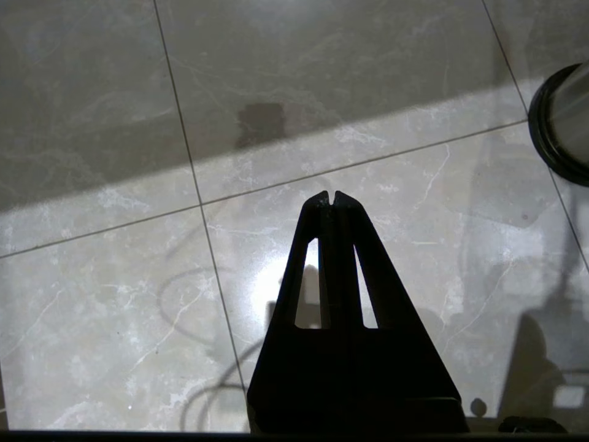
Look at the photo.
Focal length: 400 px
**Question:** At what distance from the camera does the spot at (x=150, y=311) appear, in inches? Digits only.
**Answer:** 26.0

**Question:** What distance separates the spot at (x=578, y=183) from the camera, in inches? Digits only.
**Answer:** 27.3

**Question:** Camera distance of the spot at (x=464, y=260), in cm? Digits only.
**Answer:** 67.5

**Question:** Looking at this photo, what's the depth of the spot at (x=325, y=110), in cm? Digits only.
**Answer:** 72.9

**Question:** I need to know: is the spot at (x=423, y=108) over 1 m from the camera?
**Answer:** nope

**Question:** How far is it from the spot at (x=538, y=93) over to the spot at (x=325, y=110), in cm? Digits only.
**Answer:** 38.4

